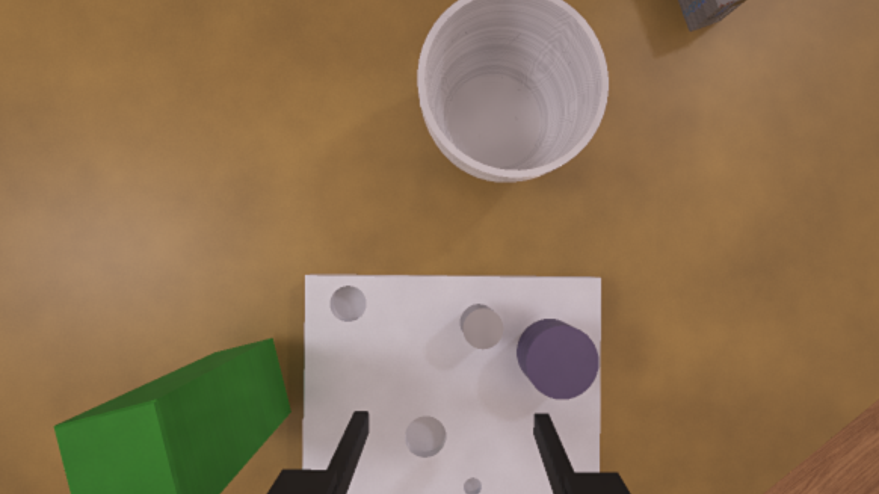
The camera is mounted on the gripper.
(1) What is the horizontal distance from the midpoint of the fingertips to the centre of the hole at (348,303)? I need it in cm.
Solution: 6.6
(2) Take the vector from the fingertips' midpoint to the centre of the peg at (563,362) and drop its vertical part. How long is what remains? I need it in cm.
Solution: 5.7
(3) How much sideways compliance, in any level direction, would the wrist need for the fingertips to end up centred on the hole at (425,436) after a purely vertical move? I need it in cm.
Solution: 2.6
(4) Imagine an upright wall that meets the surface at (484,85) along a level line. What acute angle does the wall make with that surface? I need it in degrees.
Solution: 89
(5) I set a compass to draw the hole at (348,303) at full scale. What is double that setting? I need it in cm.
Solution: 1.8
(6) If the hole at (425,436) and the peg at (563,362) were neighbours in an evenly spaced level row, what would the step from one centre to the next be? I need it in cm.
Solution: 7.7
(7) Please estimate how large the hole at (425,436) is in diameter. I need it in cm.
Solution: 2.1
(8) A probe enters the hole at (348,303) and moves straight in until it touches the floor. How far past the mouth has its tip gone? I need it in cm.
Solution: 0.9
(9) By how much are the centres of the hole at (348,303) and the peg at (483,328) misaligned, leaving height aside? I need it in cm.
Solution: 6.7
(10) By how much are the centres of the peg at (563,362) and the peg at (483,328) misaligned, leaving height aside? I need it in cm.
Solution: 4.0
